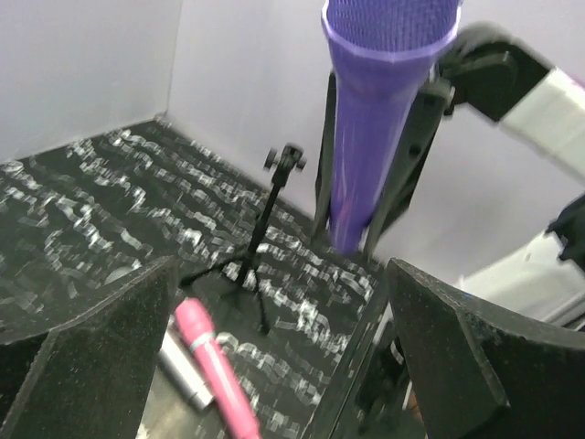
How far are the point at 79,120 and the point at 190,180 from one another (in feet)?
0.870

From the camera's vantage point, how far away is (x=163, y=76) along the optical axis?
897 mm

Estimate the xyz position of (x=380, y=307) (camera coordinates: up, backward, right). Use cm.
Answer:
(-17.1, -71.8, 19.1)

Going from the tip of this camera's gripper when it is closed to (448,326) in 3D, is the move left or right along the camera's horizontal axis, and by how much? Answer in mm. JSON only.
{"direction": "right", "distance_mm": 45}

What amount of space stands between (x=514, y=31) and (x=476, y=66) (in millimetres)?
388

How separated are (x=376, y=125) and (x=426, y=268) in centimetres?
72.6

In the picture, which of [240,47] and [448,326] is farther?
[240,47]

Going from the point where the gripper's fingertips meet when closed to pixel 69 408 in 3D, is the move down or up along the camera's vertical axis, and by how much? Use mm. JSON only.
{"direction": "down", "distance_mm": 22}

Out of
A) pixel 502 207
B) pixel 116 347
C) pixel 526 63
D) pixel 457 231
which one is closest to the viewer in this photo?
pixel 116 347

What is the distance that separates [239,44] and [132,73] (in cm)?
25.6

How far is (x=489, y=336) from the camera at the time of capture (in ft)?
0.248

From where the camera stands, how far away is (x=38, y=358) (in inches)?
2.61

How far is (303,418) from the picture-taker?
50.2 cm

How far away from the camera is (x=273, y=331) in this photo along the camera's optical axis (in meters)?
0.590

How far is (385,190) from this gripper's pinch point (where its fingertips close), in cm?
12.6

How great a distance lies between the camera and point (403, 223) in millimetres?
795

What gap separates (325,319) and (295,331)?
0.227 ft

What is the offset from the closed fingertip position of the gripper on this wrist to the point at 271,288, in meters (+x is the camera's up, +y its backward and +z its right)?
(-0.103, -0.507, -0.023)

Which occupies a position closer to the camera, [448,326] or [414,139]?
[448,326]

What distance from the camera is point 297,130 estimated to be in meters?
0.810

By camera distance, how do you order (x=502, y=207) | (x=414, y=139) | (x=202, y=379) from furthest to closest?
(x=502, y=207)
(x=202, y=379)
(x=414, y=139)

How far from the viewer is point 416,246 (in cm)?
80.6

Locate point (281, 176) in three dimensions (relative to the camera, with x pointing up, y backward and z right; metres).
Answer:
(0.060, -0.468, -0.006)

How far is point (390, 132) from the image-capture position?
172 mm

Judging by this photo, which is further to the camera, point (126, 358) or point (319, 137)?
point (319, 137)

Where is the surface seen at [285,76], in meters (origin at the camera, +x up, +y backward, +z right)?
(0.314, -0.769, 0.000)

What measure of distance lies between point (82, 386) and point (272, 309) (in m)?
0.554
